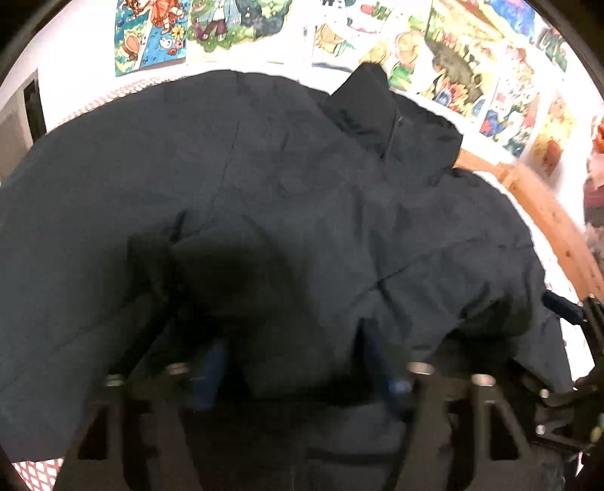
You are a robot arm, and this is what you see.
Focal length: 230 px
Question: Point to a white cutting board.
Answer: Not in the image.

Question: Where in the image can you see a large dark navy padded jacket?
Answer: (302, 188)

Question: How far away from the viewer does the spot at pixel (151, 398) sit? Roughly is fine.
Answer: 5cm.

